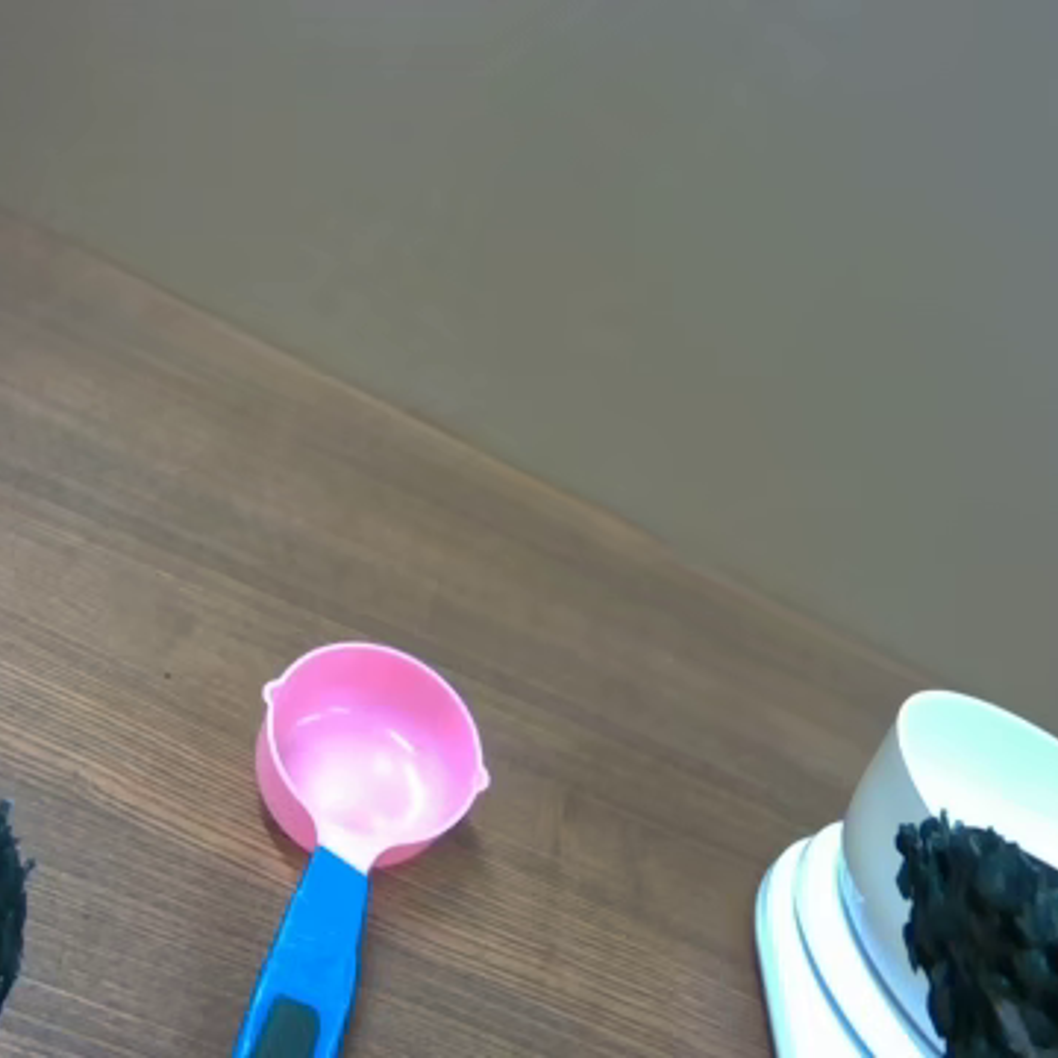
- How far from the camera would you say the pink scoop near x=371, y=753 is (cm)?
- ~33.5cm
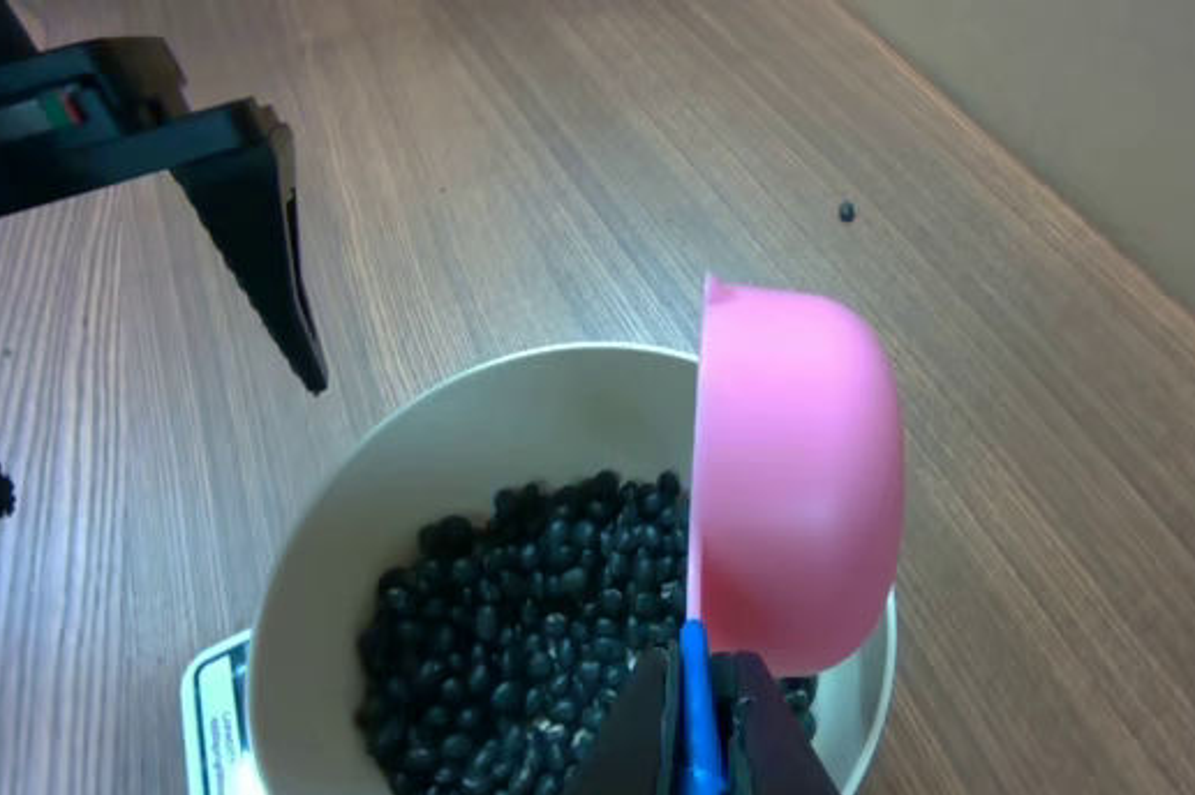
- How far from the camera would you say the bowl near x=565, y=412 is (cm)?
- ~25.8cm
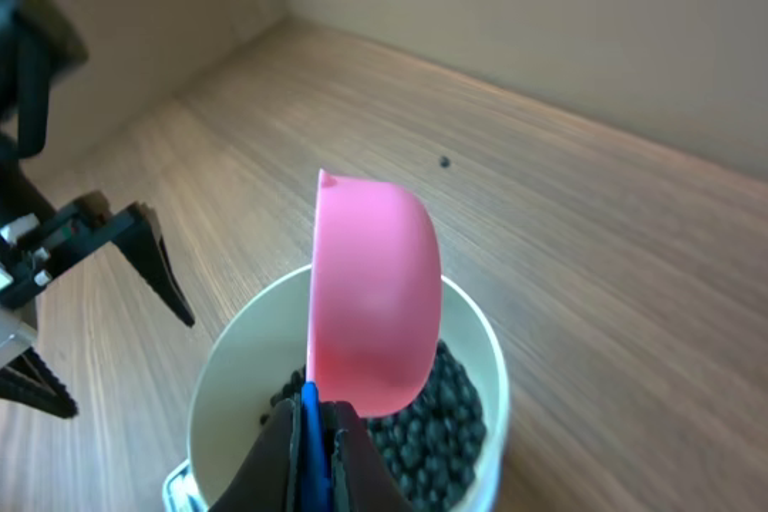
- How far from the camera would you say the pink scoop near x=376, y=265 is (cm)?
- ~12.4cm
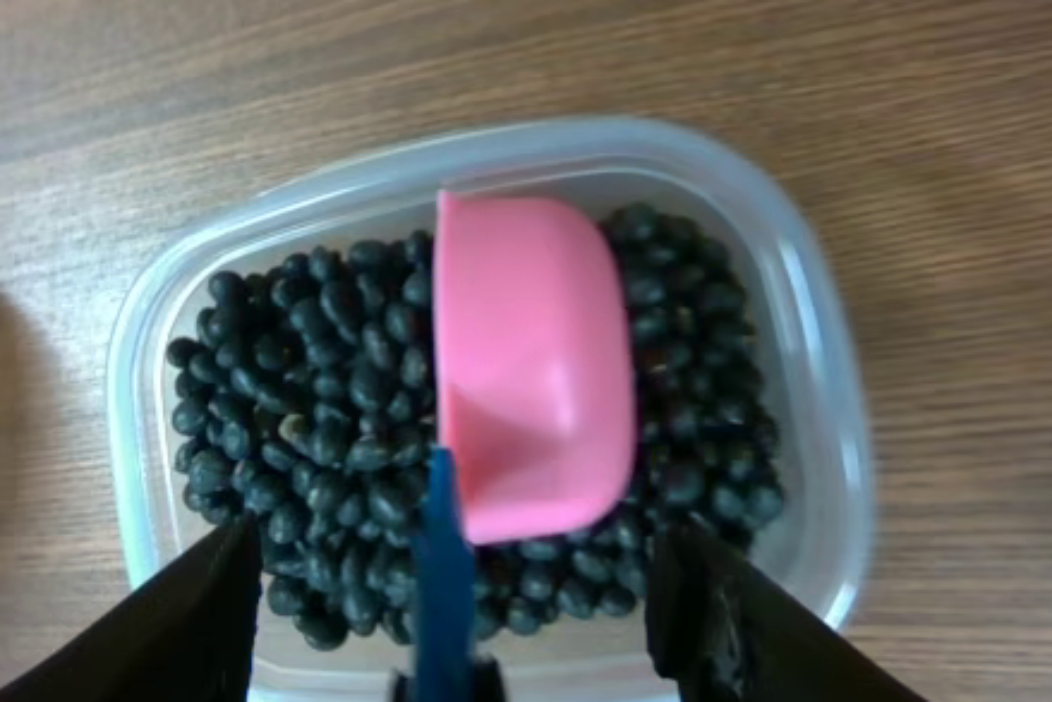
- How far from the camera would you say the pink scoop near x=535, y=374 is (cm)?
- ~13.7cm
